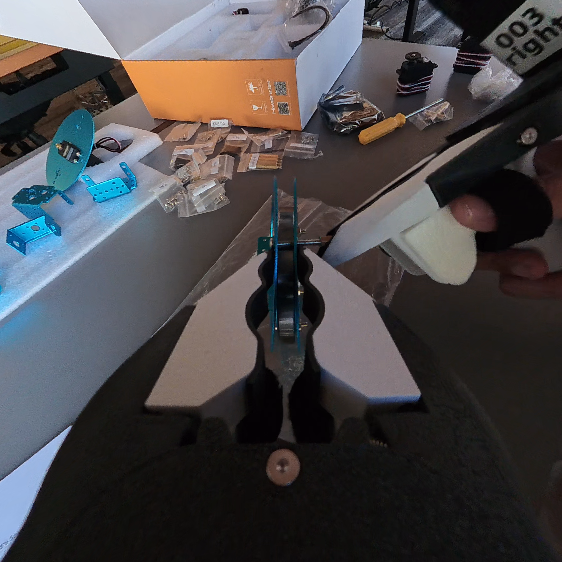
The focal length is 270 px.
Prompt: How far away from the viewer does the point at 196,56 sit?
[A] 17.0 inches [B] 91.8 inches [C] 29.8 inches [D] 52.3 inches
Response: A

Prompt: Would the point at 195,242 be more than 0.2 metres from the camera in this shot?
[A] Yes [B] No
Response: A

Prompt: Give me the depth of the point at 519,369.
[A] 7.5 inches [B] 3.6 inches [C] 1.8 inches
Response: A

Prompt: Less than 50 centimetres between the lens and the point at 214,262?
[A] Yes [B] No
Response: A

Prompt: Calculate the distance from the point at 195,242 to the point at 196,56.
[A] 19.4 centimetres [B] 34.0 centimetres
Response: B

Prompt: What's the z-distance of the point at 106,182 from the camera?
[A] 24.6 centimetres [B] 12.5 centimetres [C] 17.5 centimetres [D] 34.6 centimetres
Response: D

